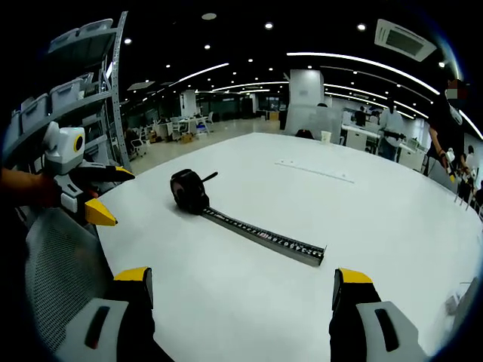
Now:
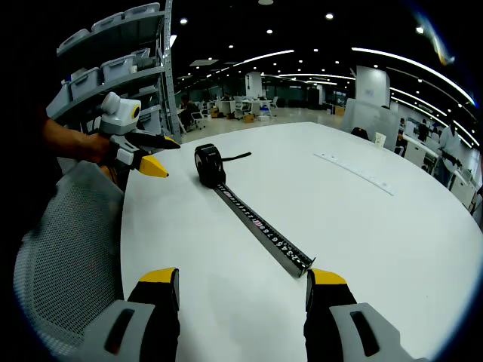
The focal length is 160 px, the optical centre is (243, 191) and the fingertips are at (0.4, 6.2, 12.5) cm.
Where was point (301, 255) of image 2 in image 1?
[314, 248]
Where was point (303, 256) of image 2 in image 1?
[315, 248]
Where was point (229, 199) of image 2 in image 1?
[224, 221]
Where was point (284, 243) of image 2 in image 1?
[295, 244]
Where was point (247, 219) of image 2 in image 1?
[251, 234]
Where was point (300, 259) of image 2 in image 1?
[314, 251]
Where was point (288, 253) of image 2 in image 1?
[303, 251]
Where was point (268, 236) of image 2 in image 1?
[279, 243]
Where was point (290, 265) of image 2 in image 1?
[308, 259]
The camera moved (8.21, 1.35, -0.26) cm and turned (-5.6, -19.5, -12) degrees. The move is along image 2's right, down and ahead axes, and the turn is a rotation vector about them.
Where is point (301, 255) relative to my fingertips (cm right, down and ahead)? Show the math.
In image 1: (314, 248)
Lens distortion: significant, but it mostly cancels in the depth
Without the rotation = (314, 248) rotated by (5.6, 19.5, 12) degrees = (373, 264)
Disparity in x = 373 - 301 = 72 px
Pixels from centre = 373 - 243 = 130 px
Depth = (focal length * move right - pixels from centre * move ahead) / disparity = (160 * 8.21 - 130 * (-0.26)) / 72 = (1313.6 - (-33.8)) / 72 = 1347.4 / 72 = 18.7 cm
Right of the camera ≈ 7.5 cm
Down from the camera ≈ 8.3 cm
From the fingertips = (right, down, depth) - fingertips = (7.5, 8.3, 18.7) - (0.4, 6.2, 12.5) = (7.1, 2.1, 6.2) cm
Would the fingertips close on that exact spot? no
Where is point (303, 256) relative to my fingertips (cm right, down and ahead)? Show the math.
In image 1: (315, 248)
Lens distortion: significant, but it mostly cancels in the depth
Without the rotation = (315, 248) rotated by (5.6, 19.5, 12) degrees = (374, 265)
Disparity in x = 374 - 303 = 71 px
Pixels from centre = 374 - 243 = 131 px
Depth = (focal length * move right - pixels from centre * move ahead) / disparity = (160 * 8.21 - 131 * (-0.26)) / 71 = (1313.6 - (-34.06)) / 71 = 1347.66 / 71 = 19.0 cm
Right of the camera ≈ 7.8 cm
Down from the camera ≈ 8.5 cm
From the fingertips = (right, down, depth) - fingertips = (7.8, 8.5, 19.0) - (0.4, 6.2, 12.5) = (7.4, 2.3, 6.5) cm
Would the fingertips close on that exact spot? no
